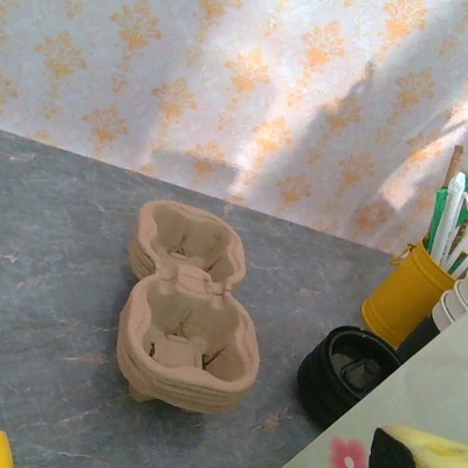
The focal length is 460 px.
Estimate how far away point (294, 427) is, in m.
0.412
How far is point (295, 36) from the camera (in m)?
0.538
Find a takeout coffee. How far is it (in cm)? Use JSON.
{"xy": [346, 372], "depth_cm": 41.8}
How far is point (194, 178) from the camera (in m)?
0.649
